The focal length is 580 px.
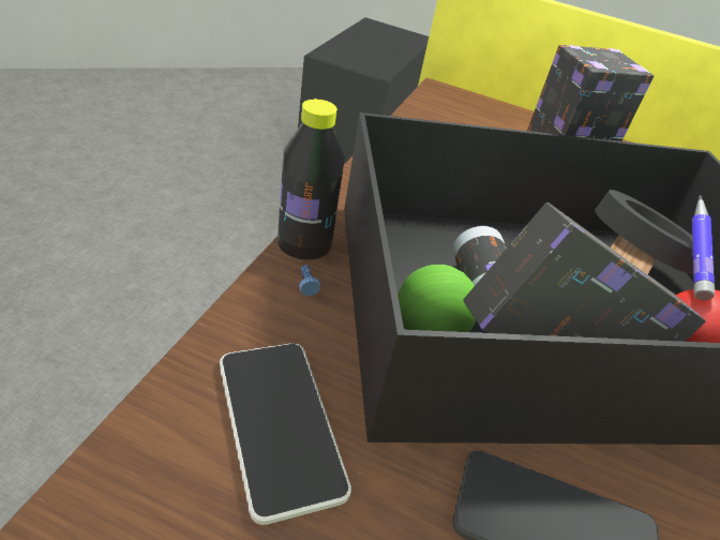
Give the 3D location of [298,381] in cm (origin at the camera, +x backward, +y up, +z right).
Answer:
(-45.6, -8.8, -4.9)

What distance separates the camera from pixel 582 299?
0.414 meters

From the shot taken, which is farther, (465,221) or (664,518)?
(465,221)

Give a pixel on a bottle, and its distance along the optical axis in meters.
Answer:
(311, 183), 0.523 meters

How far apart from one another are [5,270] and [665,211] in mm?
1662

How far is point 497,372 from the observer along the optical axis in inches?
15.34

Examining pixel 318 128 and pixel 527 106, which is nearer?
pixel 318 128

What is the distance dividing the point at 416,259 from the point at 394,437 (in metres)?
0.221

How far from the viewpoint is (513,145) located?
0.613m

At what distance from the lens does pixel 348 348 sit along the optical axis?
1.644 ft

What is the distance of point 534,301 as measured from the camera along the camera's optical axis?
404 mm

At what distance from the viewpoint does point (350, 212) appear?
600mm

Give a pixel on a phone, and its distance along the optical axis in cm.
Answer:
(538, 507), 40.5 cm

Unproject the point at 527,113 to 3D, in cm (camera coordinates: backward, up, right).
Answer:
(-94.4, 25.9, 27.6)

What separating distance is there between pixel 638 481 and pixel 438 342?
0.716ft

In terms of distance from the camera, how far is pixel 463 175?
2.078 ft

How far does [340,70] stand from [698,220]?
156.3cm

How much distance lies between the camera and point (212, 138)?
234.3 centimetres

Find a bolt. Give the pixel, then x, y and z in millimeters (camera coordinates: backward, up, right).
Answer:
(309, 283), at (-532, -12, -47)
